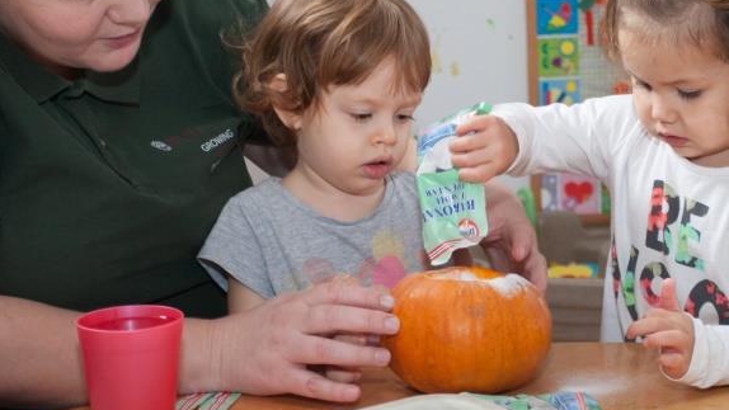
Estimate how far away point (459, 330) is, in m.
1.24
